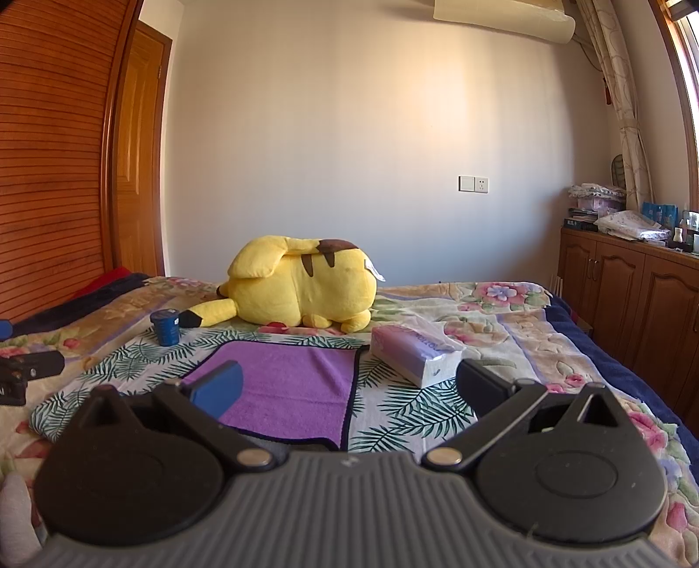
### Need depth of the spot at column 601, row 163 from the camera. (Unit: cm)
about 144.5cm

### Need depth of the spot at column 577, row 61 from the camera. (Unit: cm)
about 129.5cm

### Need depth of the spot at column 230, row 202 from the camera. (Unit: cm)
about 178.0cm

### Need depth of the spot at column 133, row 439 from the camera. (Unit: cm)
about 5.3cm

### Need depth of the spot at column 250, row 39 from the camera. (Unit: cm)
about 150.6cm

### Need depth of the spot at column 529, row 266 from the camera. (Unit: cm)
about 167.6cm

